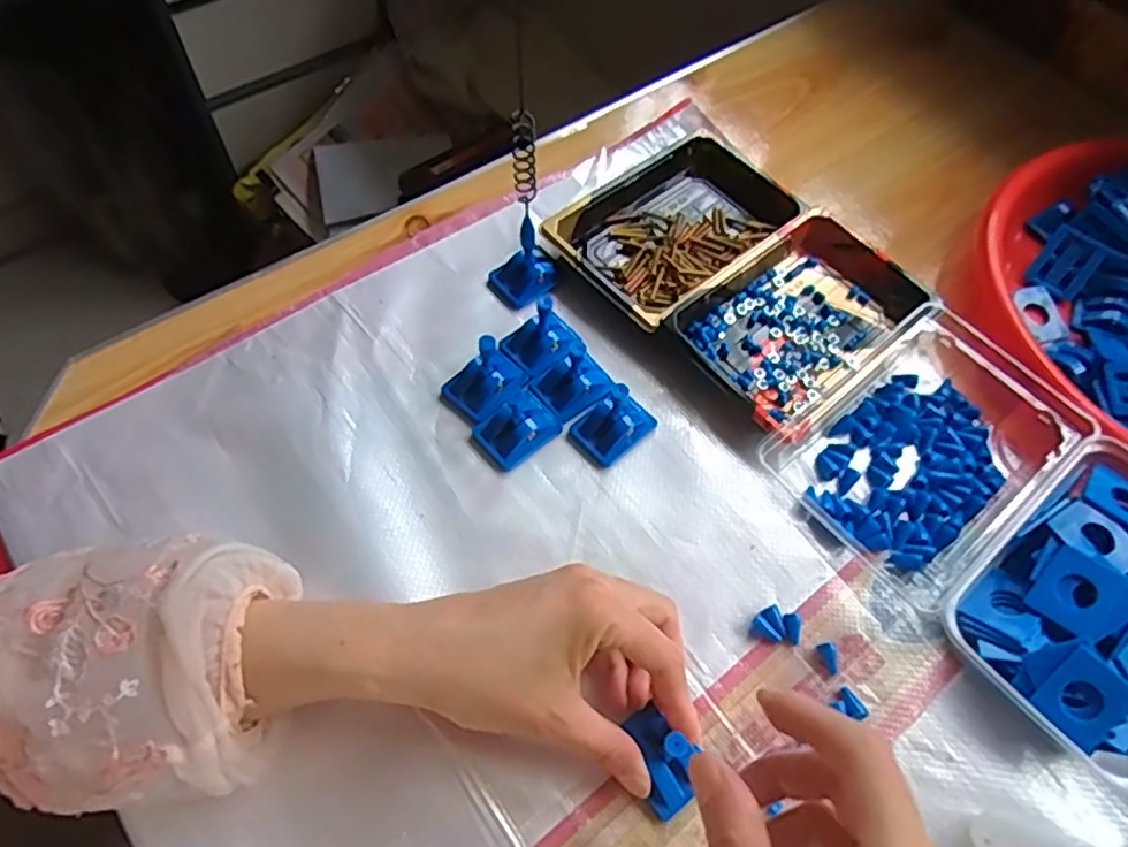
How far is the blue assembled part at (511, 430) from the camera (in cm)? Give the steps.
Edges: (483, 455), (546, 406)
Real size ~ 4.5 cm
Apparent size = sqrt((546 - 483)**2 + (455 - 406)**2) = 80 px
Focal length ~ 730 px
Distance from the camera = focal length * real size / apparent size = 730 * 4.5 / 80 = 41.1 cm
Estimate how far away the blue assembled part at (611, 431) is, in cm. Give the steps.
Edges: (583, 454), (639, 403)
Real size ~ 4.3 cm
Apparent size = sqrt((639 - 583)**2 + (454 - 403)**2) = 76 px
Distance from the camera = focal length * real size / apparent size = 730 * 4.3 / 76 = 41.3 cm
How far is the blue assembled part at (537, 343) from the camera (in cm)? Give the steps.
Edges: (513, 360), (565, 322)
Real size ~ 4.0 cm
Apparent size = sqrt((565 - 513)**2 + (360 - 322)**2) = 64 px
Distance from the camera = focal length * real size / apparent size = 730 * 4.0 / 64 = 45.6 cm
